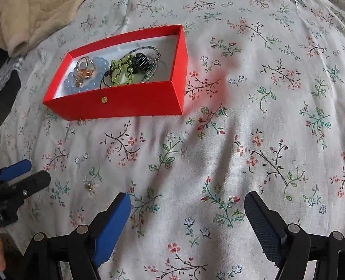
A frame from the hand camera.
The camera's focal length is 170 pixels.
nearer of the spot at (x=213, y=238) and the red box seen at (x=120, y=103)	the spot at (x=213, y=238)
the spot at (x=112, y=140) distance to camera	19.3 centimetres
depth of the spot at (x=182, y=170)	16.1 centimetres
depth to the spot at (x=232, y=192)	14.3 centimetres
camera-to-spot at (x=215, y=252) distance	12.5 centimetres
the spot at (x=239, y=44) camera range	19.5 centimetres
